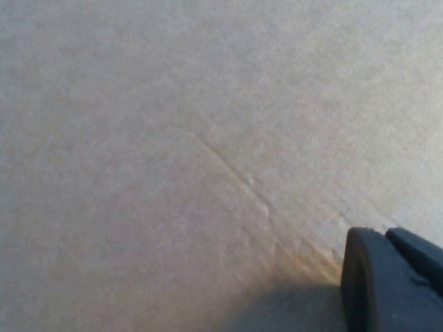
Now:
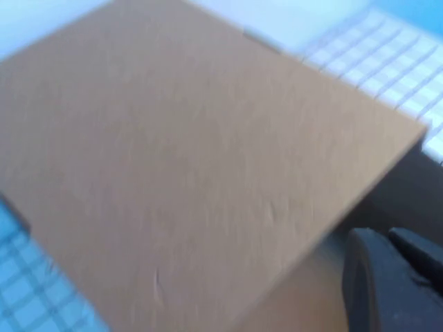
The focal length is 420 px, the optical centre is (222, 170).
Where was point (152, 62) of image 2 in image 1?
out of view
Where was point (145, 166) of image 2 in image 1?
[187, 157]
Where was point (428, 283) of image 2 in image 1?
on the gripper
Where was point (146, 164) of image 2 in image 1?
[188, 153]
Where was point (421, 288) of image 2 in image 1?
on the gripper
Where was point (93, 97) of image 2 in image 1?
out of view
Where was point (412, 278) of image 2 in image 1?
on the gripper
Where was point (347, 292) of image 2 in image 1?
on the gripper
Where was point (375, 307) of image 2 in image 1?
on the gripper
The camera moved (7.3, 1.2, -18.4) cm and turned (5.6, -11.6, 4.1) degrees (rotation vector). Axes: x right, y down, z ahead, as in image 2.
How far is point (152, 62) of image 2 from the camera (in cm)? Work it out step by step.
Match in image 1: out of view, so can't triangulate
Depth by eye ≈ 38.1 cm
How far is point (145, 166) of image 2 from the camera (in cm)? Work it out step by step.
Match in image 1: (187, 157)
Lens distortion: small
With the camera's turn undone = (187, 157) rotated by (-5.6, 11.6, -4.1) degrees = (273, 198)
Parallax in x = 273 - 145 = 128 px
Pixels from centre = 273 - 222 = 51 px
Depth = (focal length · move right - pixels from centre · move ahead) / parallax = (420 · 7.3 - 51 · (-18.4)) / 128 = (3066 - (-938.4)) / 128 = 4004.4 / 128 = 31.3 cm
